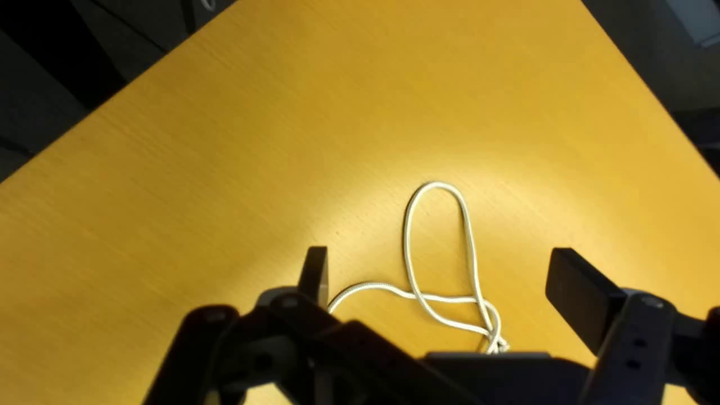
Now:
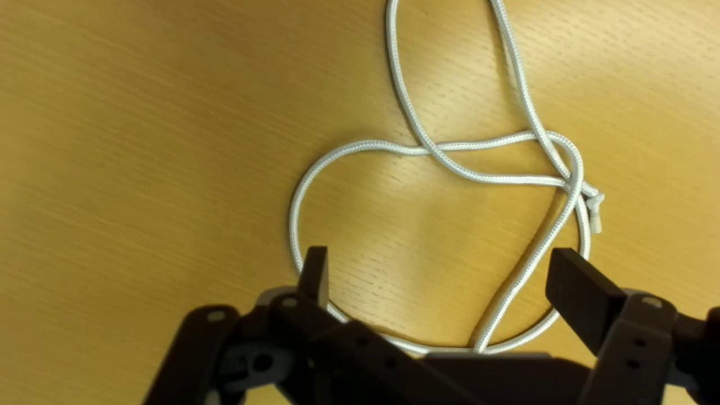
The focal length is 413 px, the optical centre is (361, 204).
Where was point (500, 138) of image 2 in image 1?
[459, 297]
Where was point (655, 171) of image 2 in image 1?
[539, 335]
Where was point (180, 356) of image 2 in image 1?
on the gripper
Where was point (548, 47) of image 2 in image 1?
[491, 250]
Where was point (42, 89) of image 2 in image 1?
[183, 203]
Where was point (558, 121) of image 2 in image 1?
[491, 294]
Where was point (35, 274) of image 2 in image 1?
[123, 332]
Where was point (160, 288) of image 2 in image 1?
hidden
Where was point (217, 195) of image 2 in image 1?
hidden
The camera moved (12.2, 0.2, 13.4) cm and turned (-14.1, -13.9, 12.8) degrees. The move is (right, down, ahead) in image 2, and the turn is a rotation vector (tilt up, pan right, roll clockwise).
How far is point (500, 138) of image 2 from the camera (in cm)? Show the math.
In image 1: (459, 297)
Lens distortion: small
Without the rotation = (459, 297) rotated by (14.1, 13.9, -12.8) degrees = (579, 161)
Disparity in x = 579 − 500 = 79 px
Pixels from centre = 579 − 361 = 218 px
Depth = (focal length × move right − pixels from centre × move ahead) ÷ disparity = (413 × 12.2 − 218 × 13.4) ÷ 79 = (5038.6 − 2921.2) ÷ 79 = 2117.4 ÷ 79 = 26.8 cm
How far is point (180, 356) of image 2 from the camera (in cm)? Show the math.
In image 1: it moves with the camera, so can't triangulate
Estimated depth ≈ 9.2 cm
